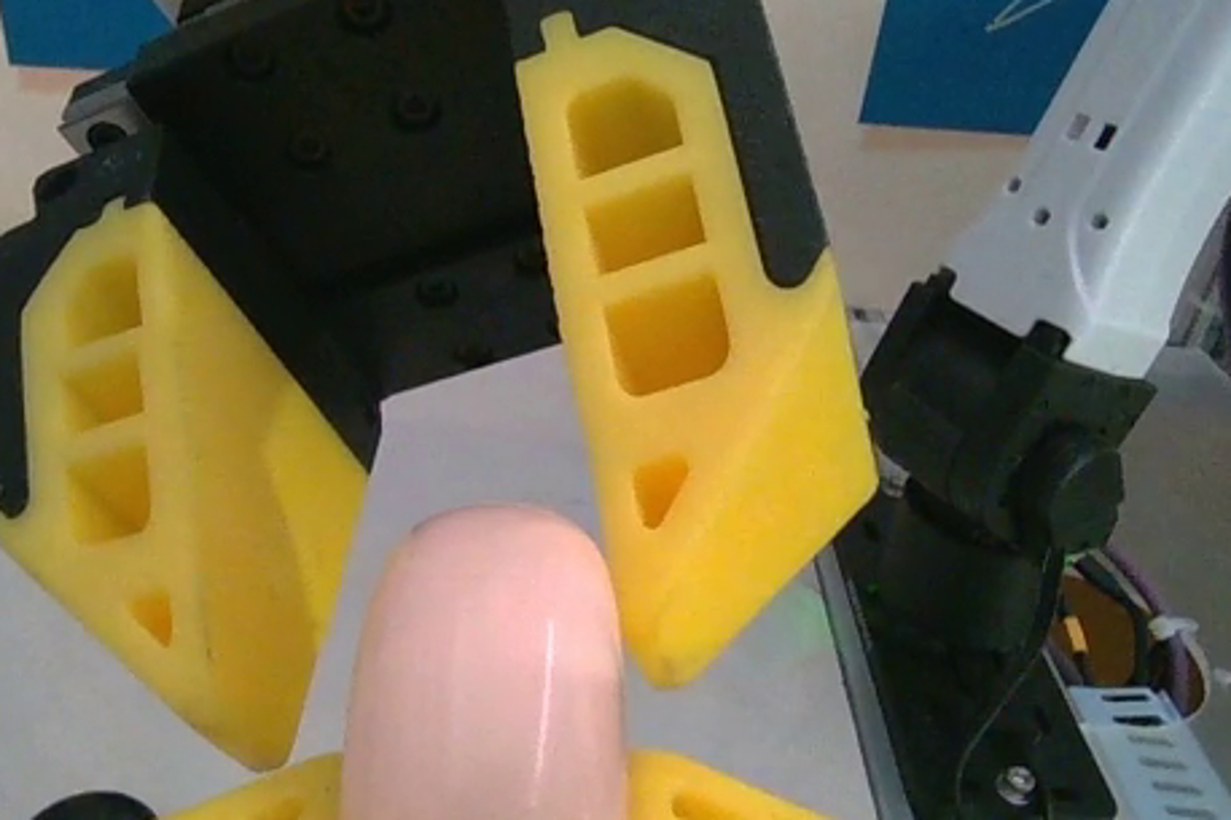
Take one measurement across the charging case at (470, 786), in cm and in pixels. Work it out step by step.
Actual size ≈ 1.9 cm
Endpoints: (342, 786), (624, 786)
Size in pixels = 624 − 342 = 282 px
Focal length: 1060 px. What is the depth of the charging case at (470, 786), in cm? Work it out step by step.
Depth = focal length × actual size / size in pixels = 1060 × 1.9 / 282 = 7.1 cm
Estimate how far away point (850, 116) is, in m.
0.643
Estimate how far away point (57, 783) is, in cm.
36.8
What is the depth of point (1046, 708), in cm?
40.1
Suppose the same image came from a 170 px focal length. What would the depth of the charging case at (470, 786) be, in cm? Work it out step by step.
Depth = focal length × actual size / size in pixels = 170 × 1.9 / 282 = 1.1 cm
